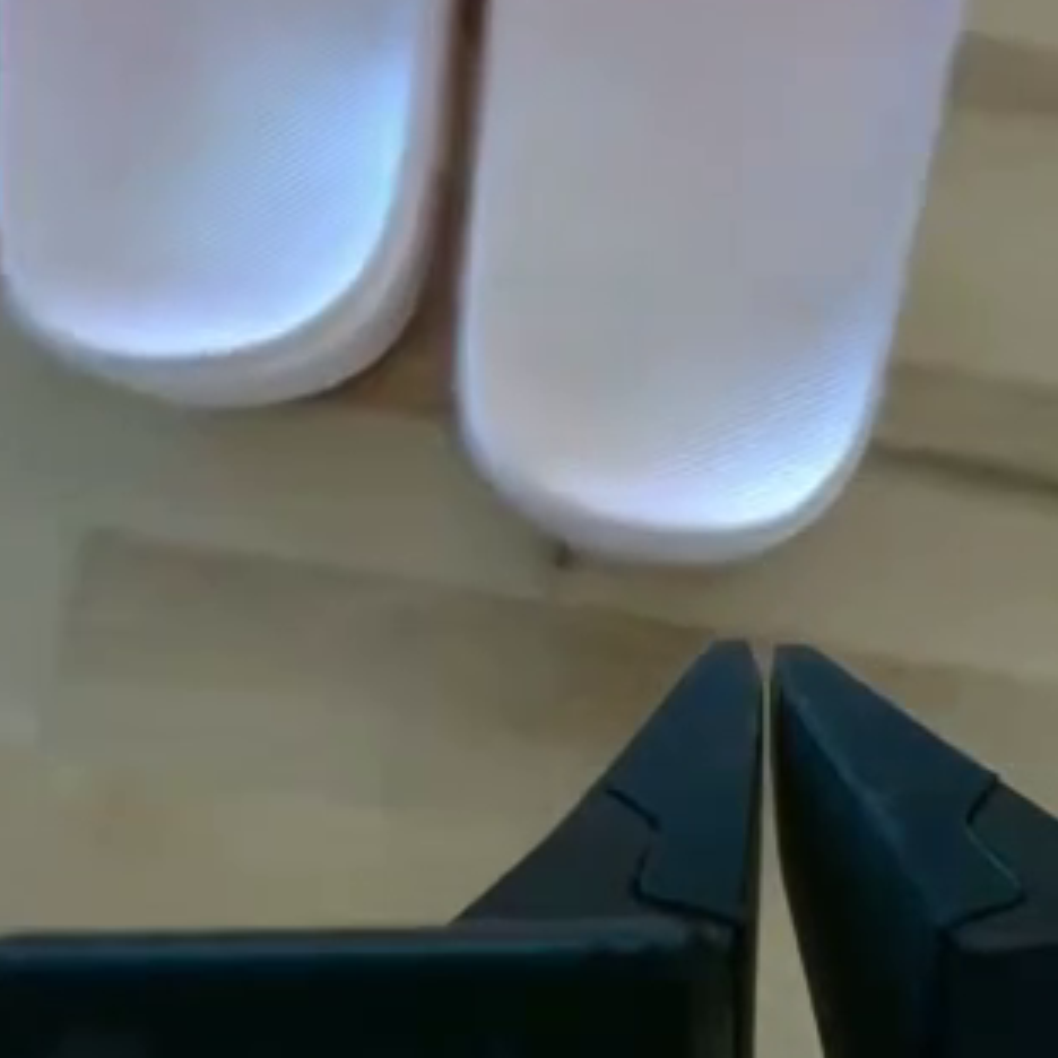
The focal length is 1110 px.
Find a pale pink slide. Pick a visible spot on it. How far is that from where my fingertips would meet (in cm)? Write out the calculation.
Where the fingertips would meet: at (792, 693), depth: about 10.9 cm
Pale pink slide: at (723, 25), depth: about 20.2 cm
Ahead = object depth - fingertip depth = 20.2 - 10.9 = 9.3 cm
Right of the fingertips: about -0.4 cm
Down from the fingertips: about -10.6 cm
Total distance = sqrt(ahead^2 + right^2 + down^2) = sqrt(9.3^2 + (-0.4)^2 + (-10.6)^2) = 14.1 cm
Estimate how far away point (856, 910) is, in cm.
7.7
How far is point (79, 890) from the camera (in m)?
0.21
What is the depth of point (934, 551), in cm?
22.4
